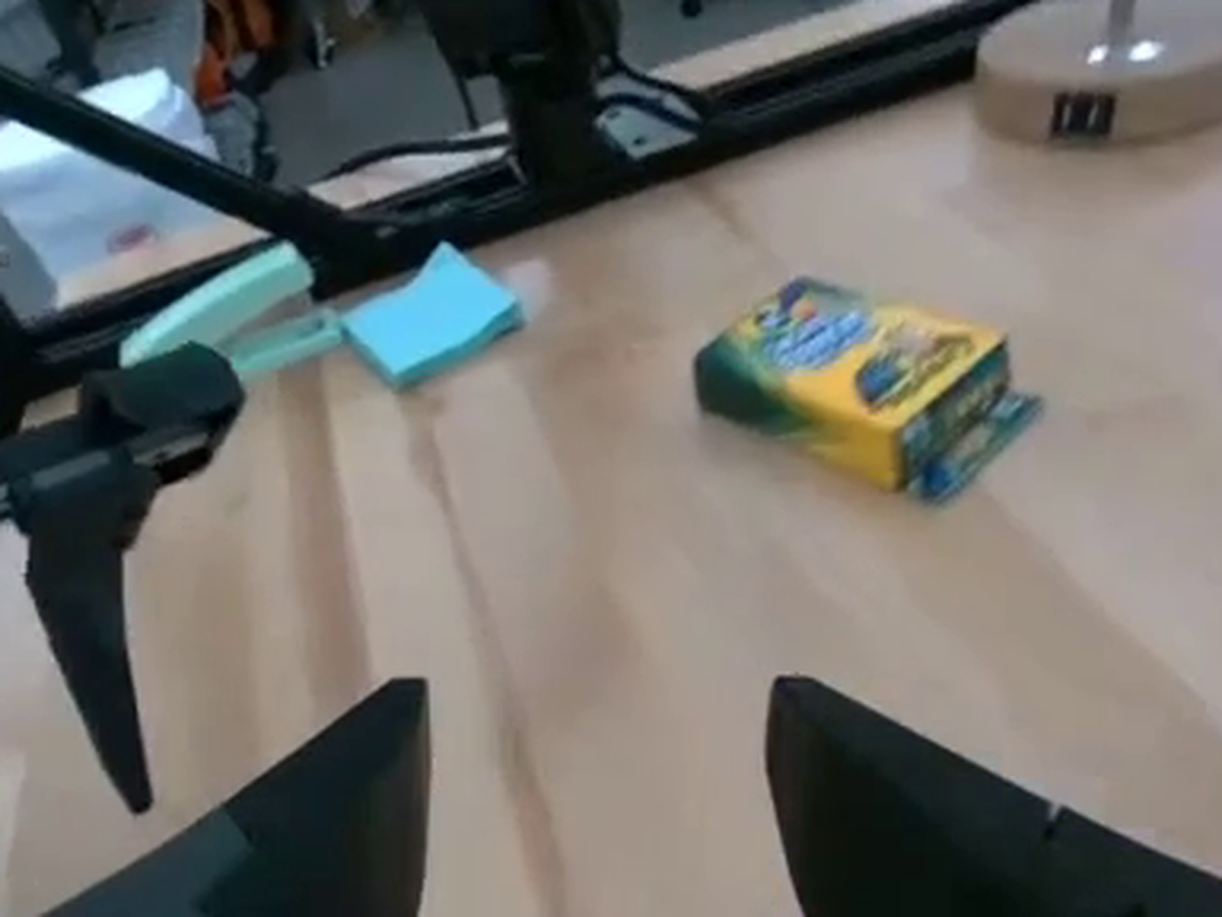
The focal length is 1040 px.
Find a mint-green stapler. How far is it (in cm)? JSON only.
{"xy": [272, 278], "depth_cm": 54.6}
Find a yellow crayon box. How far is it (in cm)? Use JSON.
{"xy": [851, 374], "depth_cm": 39.2}
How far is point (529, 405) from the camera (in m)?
0.48
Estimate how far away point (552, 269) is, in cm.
57.1
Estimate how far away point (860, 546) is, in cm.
36.6
